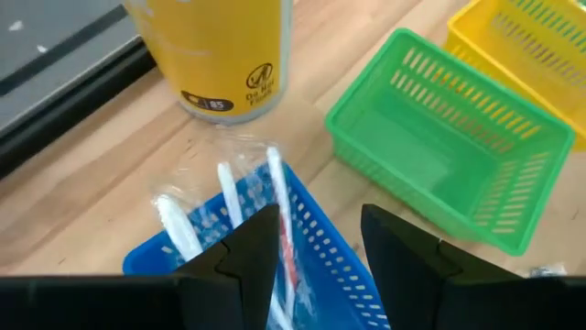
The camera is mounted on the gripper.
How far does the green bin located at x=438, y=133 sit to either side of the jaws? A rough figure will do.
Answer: 0.12 meters right.
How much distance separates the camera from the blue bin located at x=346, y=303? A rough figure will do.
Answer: ~0.19 meters.
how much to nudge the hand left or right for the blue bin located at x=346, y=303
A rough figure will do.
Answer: 0.02 meters right.
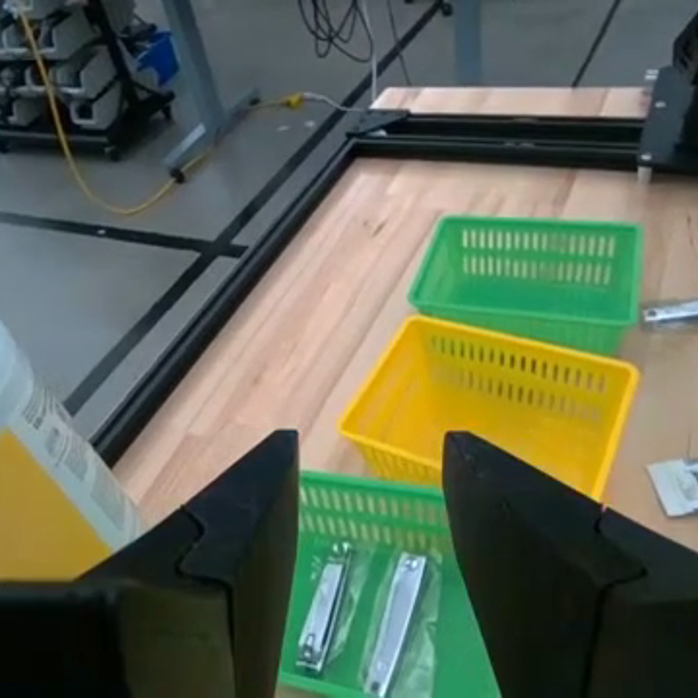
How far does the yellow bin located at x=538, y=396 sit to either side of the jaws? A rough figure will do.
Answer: 0.14 meters right.
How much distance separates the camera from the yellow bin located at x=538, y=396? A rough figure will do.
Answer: ~0.42 meters.
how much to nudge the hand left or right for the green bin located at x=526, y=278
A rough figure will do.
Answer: 0.16 meters right.
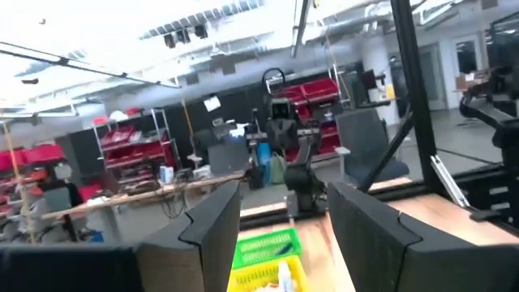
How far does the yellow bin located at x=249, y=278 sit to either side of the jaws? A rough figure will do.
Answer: 0.03 meters left.
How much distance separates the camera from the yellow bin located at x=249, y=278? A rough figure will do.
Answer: ~0.48 meters.
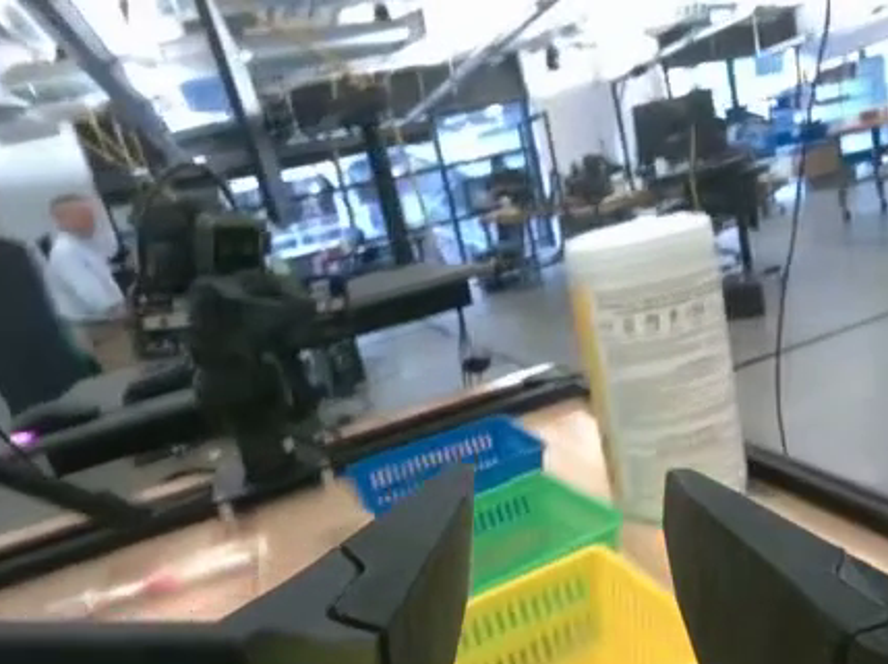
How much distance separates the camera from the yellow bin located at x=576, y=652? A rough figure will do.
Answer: ~0.36 meters.
